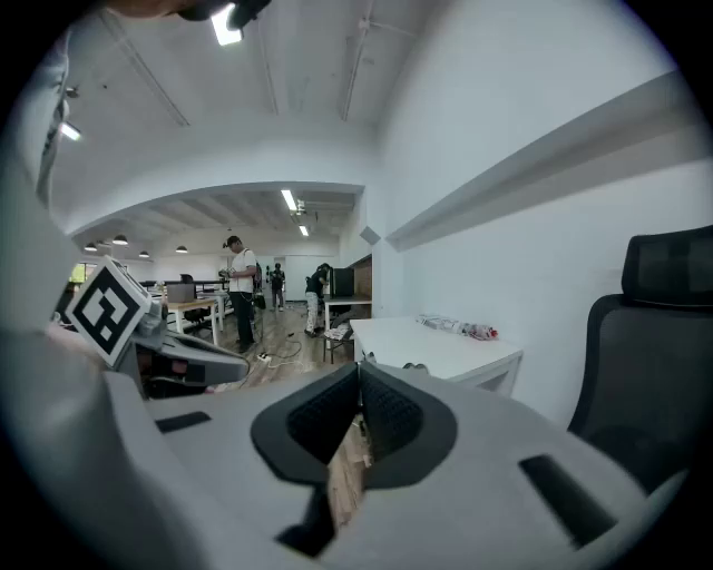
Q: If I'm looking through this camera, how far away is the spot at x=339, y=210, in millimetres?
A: approximately 4076 mm
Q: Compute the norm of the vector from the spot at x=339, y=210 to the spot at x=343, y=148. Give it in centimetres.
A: approximately 238.3 cm
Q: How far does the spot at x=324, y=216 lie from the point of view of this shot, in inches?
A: approximately 192.4 in
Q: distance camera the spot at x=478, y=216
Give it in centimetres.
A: approximately 73.2 cm
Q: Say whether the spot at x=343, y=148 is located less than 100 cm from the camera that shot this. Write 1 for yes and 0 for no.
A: 0
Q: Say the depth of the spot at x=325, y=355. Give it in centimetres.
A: approximately 217.8 cm
